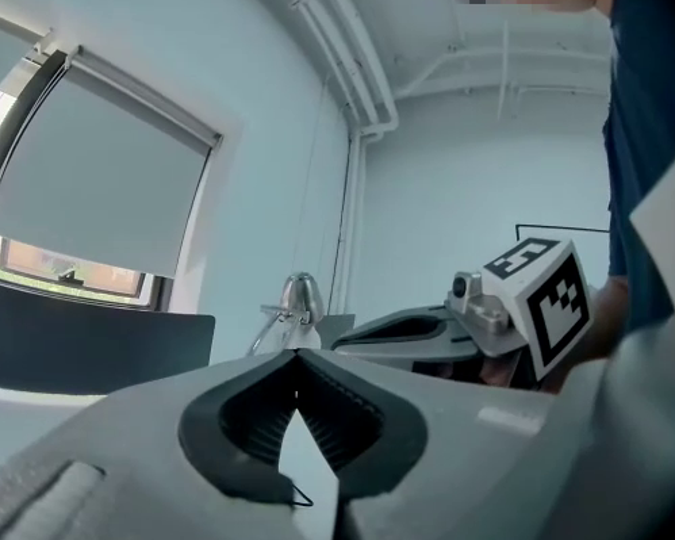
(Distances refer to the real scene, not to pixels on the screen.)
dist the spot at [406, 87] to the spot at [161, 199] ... 2.242 meters
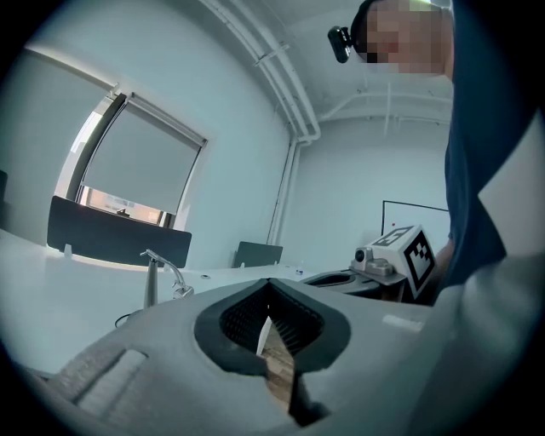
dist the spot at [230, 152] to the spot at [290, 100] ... 1.132 meters
